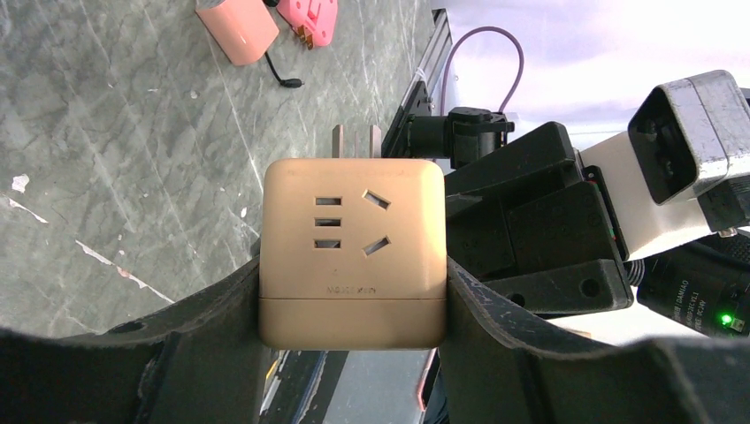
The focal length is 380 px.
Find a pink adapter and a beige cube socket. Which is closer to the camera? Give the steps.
Pink adapter: pixel (308, 28), depth ≈ 33.3 cm
Beige cube socket: pixel (352, 251), depth ≈ 11.1 cm
Comparison: 11.1 < 33.3
Answer: beige cube socket
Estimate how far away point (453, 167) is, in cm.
54.4
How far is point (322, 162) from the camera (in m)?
0.115
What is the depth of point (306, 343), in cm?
11.1
